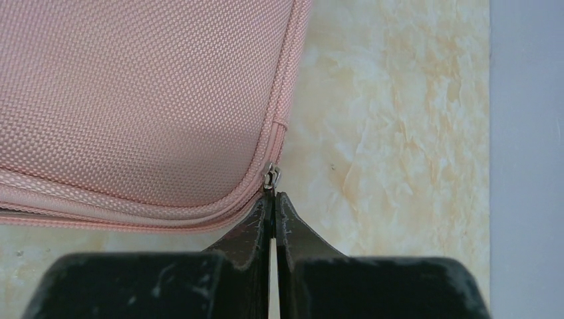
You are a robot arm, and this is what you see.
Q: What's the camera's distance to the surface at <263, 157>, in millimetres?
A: 126
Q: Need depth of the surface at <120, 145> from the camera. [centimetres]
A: 10.1
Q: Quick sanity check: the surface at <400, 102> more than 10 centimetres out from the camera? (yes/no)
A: yes
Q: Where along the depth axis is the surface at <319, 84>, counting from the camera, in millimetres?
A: 248
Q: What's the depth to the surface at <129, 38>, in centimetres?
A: 10.5
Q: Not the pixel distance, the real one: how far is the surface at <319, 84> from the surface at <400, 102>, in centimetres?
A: 10.3
